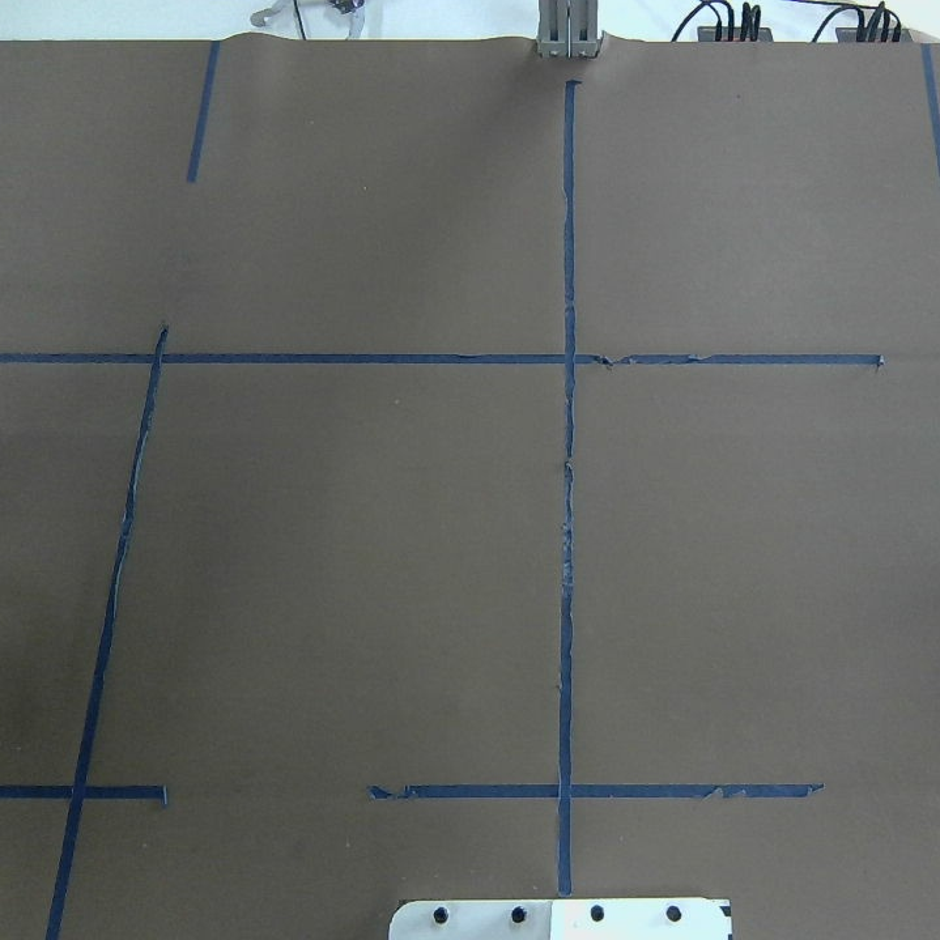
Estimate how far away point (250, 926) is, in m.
0.714
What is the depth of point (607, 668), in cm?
79.3
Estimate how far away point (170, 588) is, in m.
0.815
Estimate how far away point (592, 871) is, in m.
0.736
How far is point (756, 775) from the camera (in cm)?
76.2
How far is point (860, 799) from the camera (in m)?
0.757
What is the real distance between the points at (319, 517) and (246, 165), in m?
0.411
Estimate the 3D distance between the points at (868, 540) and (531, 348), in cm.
37.1
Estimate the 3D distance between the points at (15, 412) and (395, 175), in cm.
44.3
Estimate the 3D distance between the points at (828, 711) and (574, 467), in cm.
31.4
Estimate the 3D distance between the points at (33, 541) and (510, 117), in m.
0.643
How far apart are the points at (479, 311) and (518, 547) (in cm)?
25.1
